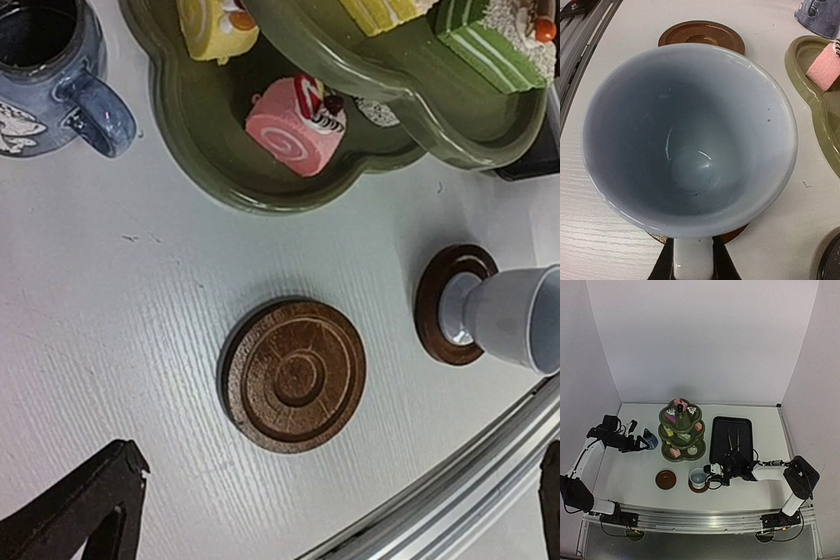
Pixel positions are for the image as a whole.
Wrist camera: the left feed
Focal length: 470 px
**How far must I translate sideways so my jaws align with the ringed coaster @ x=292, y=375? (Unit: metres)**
left 0.036 meters

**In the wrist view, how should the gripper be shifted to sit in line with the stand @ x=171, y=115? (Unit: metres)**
left 0.101 meters; up 0.039 meters

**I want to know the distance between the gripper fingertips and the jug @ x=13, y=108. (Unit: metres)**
~0.196 meters

